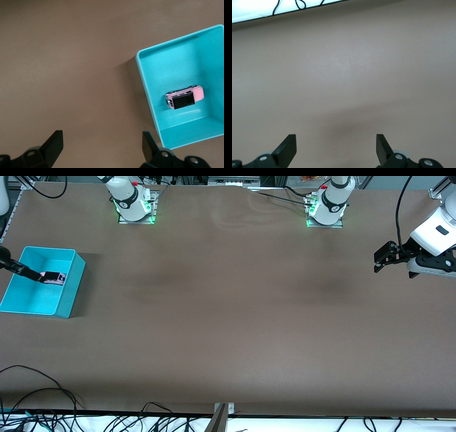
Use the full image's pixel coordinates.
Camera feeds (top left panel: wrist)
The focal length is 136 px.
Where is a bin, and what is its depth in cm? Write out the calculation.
Pixel: (146, 91)
Endpoints: (178, 38), (207, 139)
Apparent size = sqrt((207 - 178)^2 + (139 - 38)^2) = 105 px
Physical size: about 33.2 cm
Depth = focal length * physical size / apparent size = 136 * 33.2 / 105 = 43.0 cm
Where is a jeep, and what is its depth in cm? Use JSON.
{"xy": [184, 97], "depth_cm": 43.7}
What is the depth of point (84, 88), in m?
0.483
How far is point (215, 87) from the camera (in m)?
0.444
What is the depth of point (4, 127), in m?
0.510
